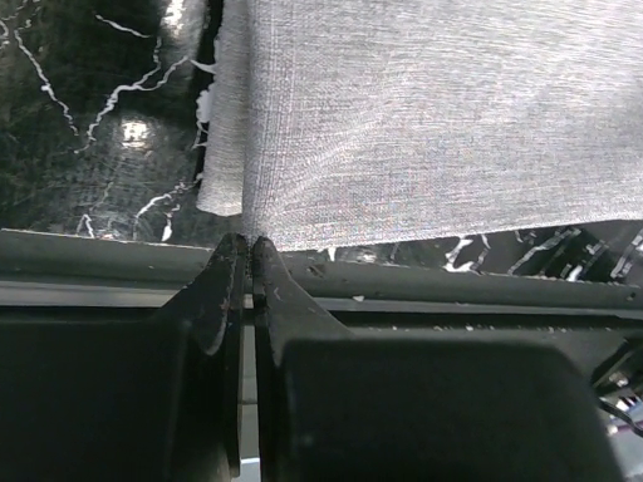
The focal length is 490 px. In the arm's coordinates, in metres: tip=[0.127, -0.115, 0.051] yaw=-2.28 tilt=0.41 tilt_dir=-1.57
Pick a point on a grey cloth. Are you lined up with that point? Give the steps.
Grey cloth: at (446, 42)
Spot straight below the gripper: (222, 184)
Offset right in the image: about 0.086 m
Offset up in the image: about 0.045 m
Image right, in the arm's axes = (cos(yaw), sin(yaw)) = (cos(-2.28), sin(-2.28)) = (-0.651, -0.759)
Image up, in the arm's axes = (-sin(yaw), cos(yaw)) = (0.759, -0.651)
Move = offset right * image right + offset up * image up = 0.086 * (-0.651, -0.759) + 0.045 * (0.759, -0.651) = (-0.022, -0.095) m
Target = tip + move = (0.127, -0.115) + (-0.022, -0.095) = (0.105, -0.210) m
Distance to move = sqrt((-0.022)^2 + (-0.095)^2) = 0.098 m
Lined up (within 0.02 m)? 0.098 >= 0.02, so no
